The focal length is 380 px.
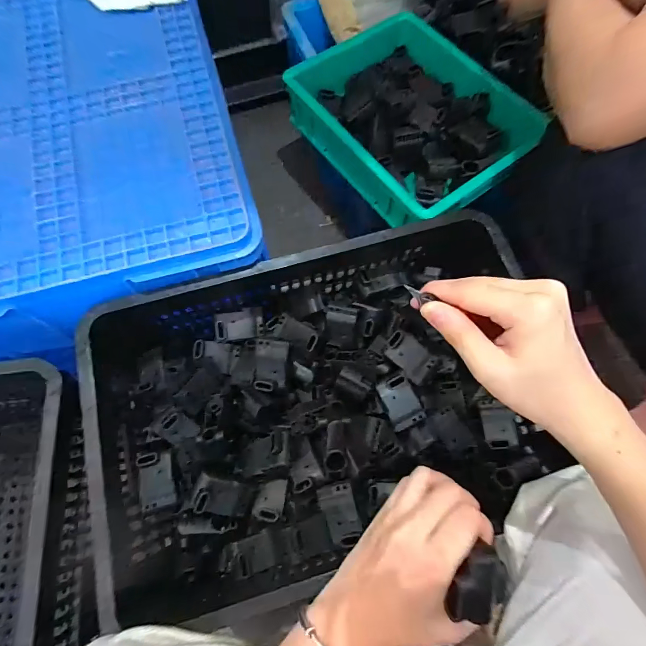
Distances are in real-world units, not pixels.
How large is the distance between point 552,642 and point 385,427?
0.822 feet

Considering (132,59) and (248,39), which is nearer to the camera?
(132,59)

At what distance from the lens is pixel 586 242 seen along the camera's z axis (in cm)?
47.6

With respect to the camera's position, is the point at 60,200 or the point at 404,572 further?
the point at 60,200

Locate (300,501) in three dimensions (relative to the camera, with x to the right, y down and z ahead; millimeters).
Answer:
(-28, 219, 454)

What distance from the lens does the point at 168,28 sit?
0.554 m

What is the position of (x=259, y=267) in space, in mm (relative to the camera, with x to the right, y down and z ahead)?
(-82, -70, 483)

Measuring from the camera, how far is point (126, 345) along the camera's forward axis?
1.723 feet

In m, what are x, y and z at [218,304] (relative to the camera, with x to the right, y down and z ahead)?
(-0.146, -0.024, 0.523)

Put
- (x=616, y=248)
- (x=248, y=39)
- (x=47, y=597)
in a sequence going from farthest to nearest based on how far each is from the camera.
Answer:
(x=248, y=39), (x=616, y=248), (x=47, y=597)

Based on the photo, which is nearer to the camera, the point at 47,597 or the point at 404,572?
the point at 404,572

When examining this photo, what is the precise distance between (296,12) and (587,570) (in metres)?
0.935

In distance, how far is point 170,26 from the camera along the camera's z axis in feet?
1.820

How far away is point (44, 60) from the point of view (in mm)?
530

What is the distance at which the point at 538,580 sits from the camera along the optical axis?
0.328m

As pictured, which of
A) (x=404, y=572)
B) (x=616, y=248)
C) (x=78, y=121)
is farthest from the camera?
(x=78, y=121)

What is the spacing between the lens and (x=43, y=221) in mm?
451

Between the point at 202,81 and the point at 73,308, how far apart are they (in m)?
0.349

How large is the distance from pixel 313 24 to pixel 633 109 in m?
0.639

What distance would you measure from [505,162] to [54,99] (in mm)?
621

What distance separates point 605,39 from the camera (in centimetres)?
34.8

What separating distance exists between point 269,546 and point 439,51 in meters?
0.770

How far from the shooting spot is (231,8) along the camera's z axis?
72.0cm
